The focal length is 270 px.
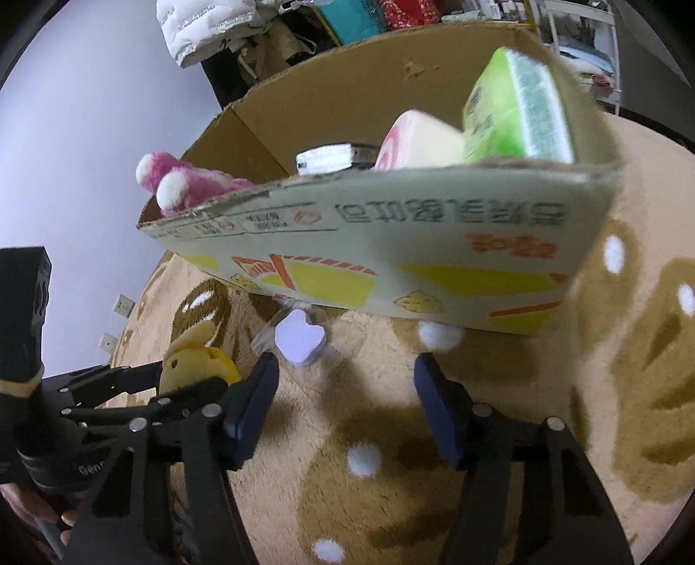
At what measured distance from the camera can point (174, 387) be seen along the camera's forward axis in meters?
0.14

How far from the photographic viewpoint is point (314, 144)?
21.9cm

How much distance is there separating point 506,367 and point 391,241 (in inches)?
3.69

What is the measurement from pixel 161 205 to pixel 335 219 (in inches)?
3.89

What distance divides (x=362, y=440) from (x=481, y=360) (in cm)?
7.6

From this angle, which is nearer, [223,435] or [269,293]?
[223,435]

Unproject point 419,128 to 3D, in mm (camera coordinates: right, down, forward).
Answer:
(33, -73, 103)

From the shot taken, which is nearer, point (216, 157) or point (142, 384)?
point (142, 384)

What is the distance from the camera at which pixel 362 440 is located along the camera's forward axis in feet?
0.43

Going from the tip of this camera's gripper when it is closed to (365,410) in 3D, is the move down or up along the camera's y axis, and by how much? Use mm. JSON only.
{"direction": "down", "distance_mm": 31}

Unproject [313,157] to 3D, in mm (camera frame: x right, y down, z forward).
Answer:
(-23, -89, 166)

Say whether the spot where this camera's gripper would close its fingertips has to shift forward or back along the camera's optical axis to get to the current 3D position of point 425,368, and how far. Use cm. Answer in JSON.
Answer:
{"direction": "back", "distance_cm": 3.0}

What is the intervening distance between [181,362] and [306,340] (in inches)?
3.35

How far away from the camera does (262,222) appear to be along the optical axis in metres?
0.09

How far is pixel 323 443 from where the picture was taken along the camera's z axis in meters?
0.14

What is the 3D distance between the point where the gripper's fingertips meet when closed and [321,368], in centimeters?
3.8

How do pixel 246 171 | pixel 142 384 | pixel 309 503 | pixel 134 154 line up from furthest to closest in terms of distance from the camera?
pixel 134 154 > pixel 246 171 > pixel 142 384 > pixel 309 503

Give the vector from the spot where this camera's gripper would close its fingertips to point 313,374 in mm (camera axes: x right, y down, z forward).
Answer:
(-22, 17, 32)

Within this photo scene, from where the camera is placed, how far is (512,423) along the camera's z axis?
6.7 centimetres

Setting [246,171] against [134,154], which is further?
[134,154]

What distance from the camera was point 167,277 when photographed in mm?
318

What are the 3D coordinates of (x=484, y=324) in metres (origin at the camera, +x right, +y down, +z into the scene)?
(0.067, 0.018, 0.118)

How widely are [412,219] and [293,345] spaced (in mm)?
121

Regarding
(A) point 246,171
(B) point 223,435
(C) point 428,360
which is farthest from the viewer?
(A) point 246,171

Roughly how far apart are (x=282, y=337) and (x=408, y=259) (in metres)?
0.11

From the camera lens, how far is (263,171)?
0.24m

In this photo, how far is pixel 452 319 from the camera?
0.12 meters
